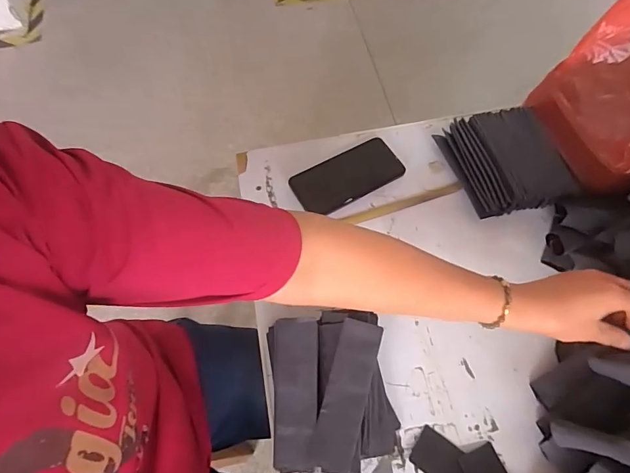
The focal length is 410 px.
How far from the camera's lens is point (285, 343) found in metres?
0.47

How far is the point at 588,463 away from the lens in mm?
390

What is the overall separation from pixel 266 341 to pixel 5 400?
0.32 m

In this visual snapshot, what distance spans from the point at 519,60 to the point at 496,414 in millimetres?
2324

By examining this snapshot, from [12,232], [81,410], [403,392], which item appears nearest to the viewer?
[12,232]

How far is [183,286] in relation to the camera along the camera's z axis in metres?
0.31

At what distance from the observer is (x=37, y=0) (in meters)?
2.08

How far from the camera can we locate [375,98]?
8.224 feet

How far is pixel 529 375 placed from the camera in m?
0.48

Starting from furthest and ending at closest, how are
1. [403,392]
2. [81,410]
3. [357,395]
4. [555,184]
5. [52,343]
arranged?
1. [555,184]
2. [403,392]
3. [357,395]
4. [81,410]
5. [52,343]

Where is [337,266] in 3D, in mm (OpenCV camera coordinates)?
(20, 25, 346)

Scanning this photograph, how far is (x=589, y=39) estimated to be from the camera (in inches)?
20.10

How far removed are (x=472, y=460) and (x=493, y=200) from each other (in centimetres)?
32.4

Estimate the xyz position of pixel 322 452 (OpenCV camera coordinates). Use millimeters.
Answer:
(8, 220, 417)

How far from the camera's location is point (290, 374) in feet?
1.50

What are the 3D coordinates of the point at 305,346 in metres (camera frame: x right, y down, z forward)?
(-0.011, 0.127, 0.470)

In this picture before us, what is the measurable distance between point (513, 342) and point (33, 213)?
19.99 inches

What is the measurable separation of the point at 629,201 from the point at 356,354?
38.6 cm

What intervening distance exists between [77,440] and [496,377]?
1.431ft

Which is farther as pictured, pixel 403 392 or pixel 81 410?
pixel 403 392

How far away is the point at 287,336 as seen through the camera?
47.4 centimetres

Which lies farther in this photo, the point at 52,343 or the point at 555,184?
the point at 555,184

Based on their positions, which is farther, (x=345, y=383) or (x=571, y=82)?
(x=571, y=82)
